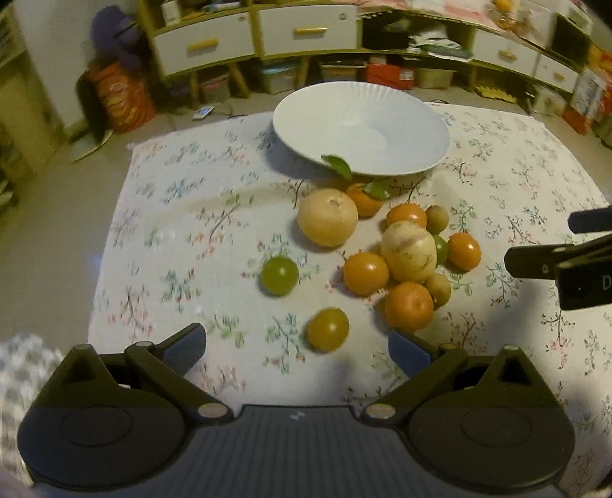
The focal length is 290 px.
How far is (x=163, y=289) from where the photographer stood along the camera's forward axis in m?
0.24

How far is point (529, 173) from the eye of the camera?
0.977 ft

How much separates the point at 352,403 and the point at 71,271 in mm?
891

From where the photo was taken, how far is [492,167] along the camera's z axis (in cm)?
30.2

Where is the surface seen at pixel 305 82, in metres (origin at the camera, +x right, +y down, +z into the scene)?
(0.039, -0.793, 1.082)

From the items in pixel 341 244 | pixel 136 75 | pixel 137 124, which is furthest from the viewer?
pixel 137 124

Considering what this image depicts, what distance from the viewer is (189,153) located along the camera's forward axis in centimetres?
34.7

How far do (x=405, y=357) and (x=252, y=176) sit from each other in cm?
24.4

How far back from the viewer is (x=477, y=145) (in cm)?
32.2

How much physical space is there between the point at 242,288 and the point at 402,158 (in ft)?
0.74

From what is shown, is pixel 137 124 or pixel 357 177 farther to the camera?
pixel 137 124

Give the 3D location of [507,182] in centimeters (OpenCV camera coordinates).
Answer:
(27.5, -10.4, 28.7)

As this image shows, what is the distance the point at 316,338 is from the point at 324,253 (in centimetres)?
8.6

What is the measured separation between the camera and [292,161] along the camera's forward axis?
12.38 inches

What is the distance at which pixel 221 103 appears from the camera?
1.04 metres

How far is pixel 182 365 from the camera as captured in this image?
0.370 feet

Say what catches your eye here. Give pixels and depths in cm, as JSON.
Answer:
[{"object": "green round fruit", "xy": [279, 275], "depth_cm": 22.3}, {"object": "large pale-yellow round pear", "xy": [328, 217], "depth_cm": 23.2}, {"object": "yellow-green round fruit", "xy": [328, 330], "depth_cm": 19.6}, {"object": "blotched yellow pear", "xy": [408, 251], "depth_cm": 20.2}, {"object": "leafy orange tangerine", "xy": [365, 199], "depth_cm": 25.5}]

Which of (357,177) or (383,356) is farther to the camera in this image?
(357,177)
